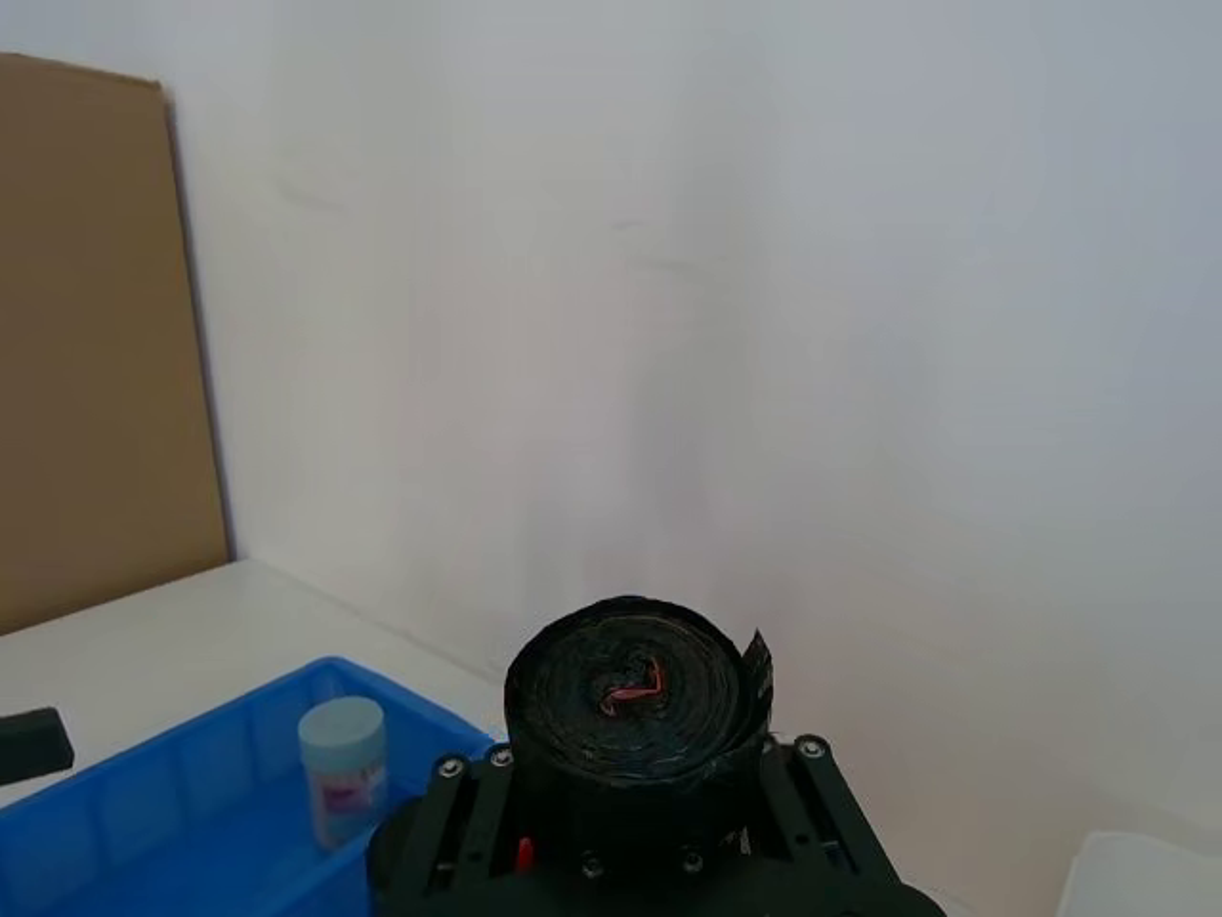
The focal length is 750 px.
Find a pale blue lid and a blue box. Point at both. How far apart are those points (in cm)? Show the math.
Pale blue lid: pixel (340, 734), depth ≈ 44.0 cm
Blue box: pixel (188, 826), depth ≈ 46.7 cm
Gap in the image plane ≈ 12.6 cm
Depth gap = 46.7 - 44.0 = 2.7 cm
Distance = √(gap in the image plane² + depth gap²) = √(12.6² + 2.7²) = 12.9 cm
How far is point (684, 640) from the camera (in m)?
0.139
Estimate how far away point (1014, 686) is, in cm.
38.0
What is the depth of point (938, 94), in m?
0.339
